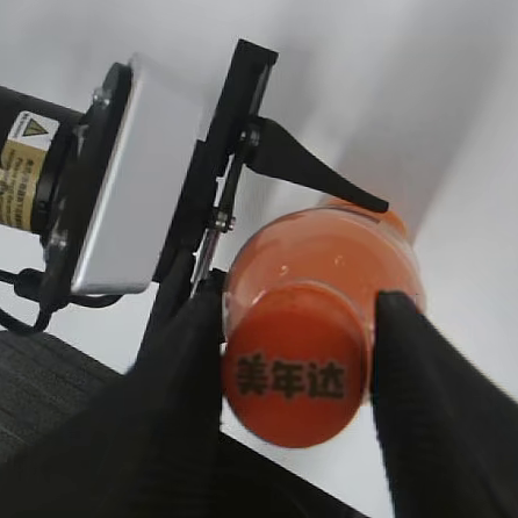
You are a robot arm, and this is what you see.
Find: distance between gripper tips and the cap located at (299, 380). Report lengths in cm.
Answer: 1.2
